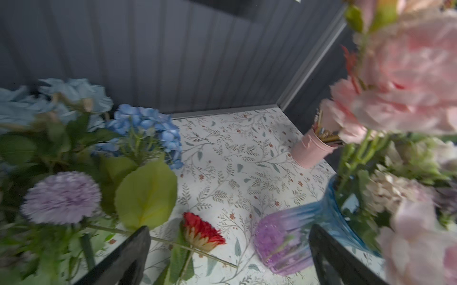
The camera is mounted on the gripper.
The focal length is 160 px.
If a plate must go to the left of both the pink flower near (408, 71) and the blue hydrangea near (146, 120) in the image, which one must it go beside, the blue hydrangea or the pink flower near (408, 71)? The blue hydrangea
Using column numbers that increase to the right, is the column of the blue hydrangea the smaller number compared with the pink flower near (408, 71)? Yes
Under the rule 'ignore the pink flower near (408, 71) unless it is the farther of it and the blue hydrangea from the lens', is the pink flower near (408, 71) ignored? Yes
